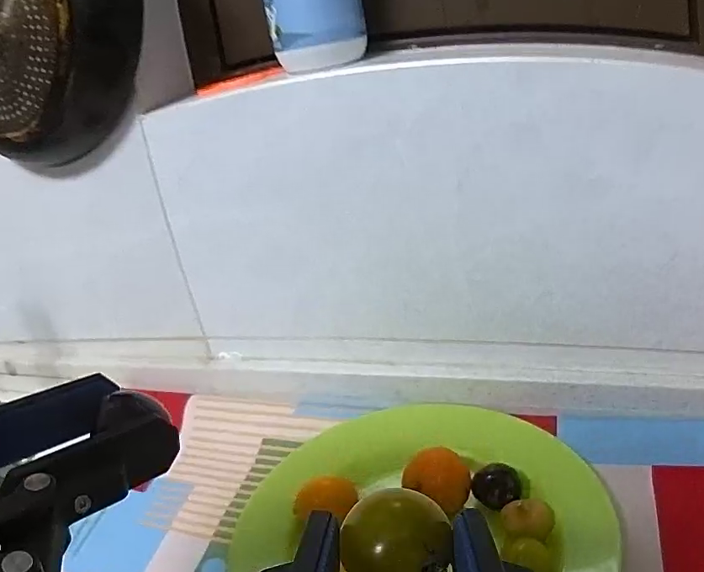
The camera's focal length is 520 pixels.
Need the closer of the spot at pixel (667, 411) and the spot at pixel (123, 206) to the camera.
Between the spot at pixel (123, 206) and the spot at pixel (667, 411), the nearer to the camera turns out to be the spot at pixel (667, 411).
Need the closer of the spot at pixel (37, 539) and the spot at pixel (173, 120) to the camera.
Between the spot at pixel (173, 120) and the spot at pixel (37, 539), the nearer to the camera turns out to be the spot at pixel (37, 539).
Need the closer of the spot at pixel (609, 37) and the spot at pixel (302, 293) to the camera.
Between the spot at pixel (302, 293) and the spot at pixel (609, 37), the nearer to the camera turns out to be the spot at pixel (609, 37).
